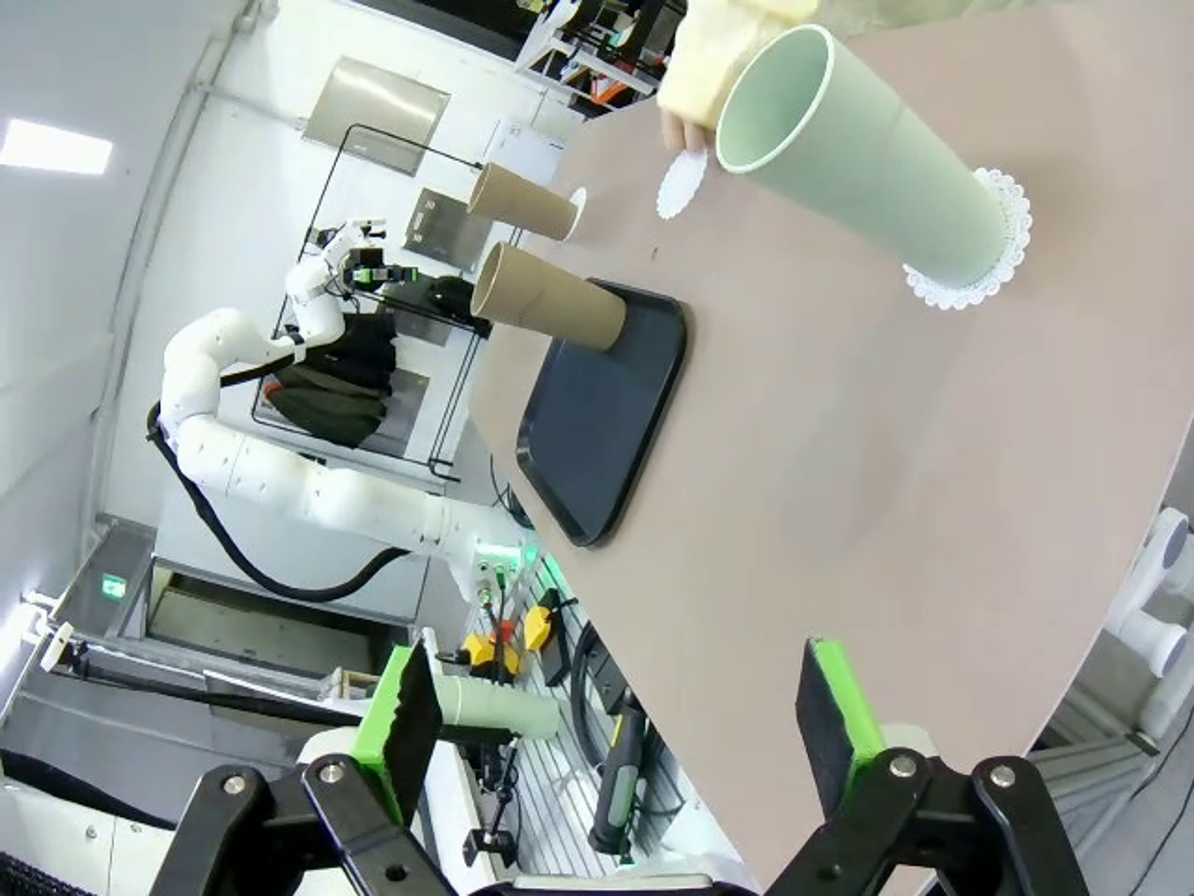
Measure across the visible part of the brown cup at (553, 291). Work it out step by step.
True span ≈ 7.1 cm
Endpoints: (540, 331), (561, 269)
Span in the image = √((561 − 540)² + (331 − 269)²) = 65 px
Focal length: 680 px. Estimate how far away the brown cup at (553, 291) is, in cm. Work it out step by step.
Depth = focal length × true span ÷ span in the image = 680 × 7.1 ÷ 65 = 74.3 cm
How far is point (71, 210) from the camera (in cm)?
242.9
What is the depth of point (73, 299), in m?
2.823
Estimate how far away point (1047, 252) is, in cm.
29.6
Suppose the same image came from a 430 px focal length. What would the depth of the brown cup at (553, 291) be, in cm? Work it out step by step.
Depth = focal length × true span ÷ span in the image = 430 × 7.1 ÷ 65 = 47.0 cm
